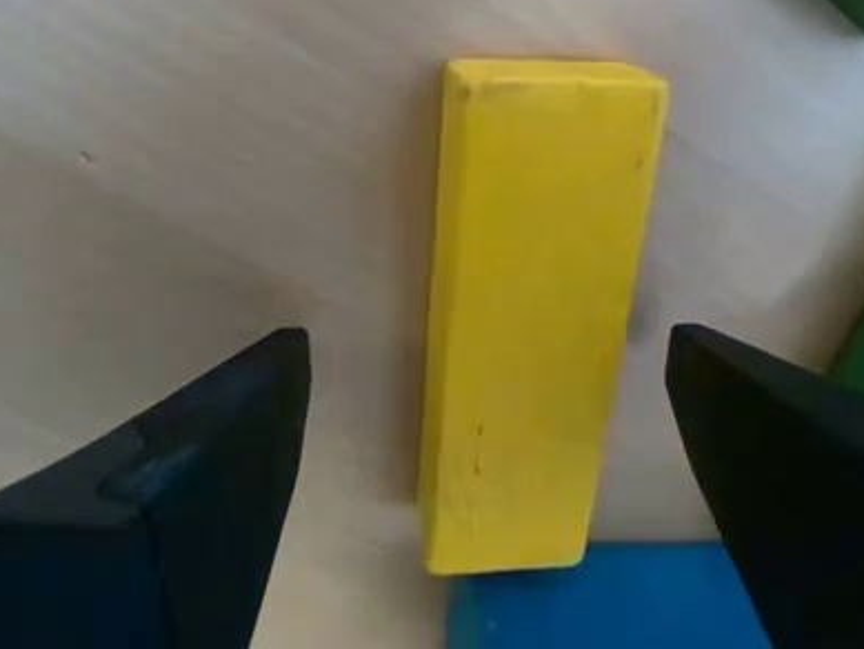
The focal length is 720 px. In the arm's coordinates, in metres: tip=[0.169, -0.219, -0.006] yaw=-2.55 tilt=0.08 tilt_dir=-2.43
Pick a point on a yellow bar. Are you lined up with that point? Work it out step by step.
Yellow bar: pixel (534, 305)
Where the gripper would land: (479, 365)
Offset right in the picture ≈ 0.004 m
Offset up in the picture ≈ 0.015 m
Picture right, in the arm's axes = (cos(yaw), sin(yaw)) = (cos(-2.55), sin(-2.55)) = (-0.830, -0.558)
Picture up, in the arm's axes = (-sin(yaw), cos(yaw)) = (0.558, -0.830)
Move = offset right × picture right + offset up × picture up = 0.004 × (-0.830, -0.558) + 0.015 × (0.558, -0.830) = (0.005, -0.015) m
New position = tip + move = (0.169, -0.219) + (0.005, -0.015) = (0.174, -0.234) m
Length of the move = √(0.005² + (-0.015)²) = 0.016 m
Lined up (within 0.02 m)? 0.016 < 0.02, so yes
